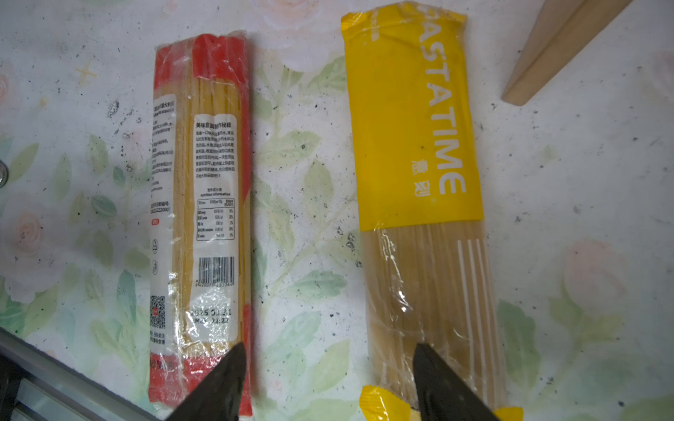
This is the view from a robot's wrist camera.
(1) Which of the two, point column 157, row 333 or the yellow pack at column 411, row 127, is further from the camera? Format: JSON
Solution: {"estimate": "point column 157, row 333"}
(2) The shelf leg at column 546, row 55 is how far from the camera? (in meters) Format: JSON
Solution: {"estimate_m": 0.127}
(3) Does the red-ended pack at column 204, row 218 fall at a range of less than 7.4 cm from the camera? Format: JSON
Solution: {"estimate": false}
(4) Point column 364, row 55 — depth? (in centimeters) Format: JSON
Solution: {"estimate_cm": 16.6}
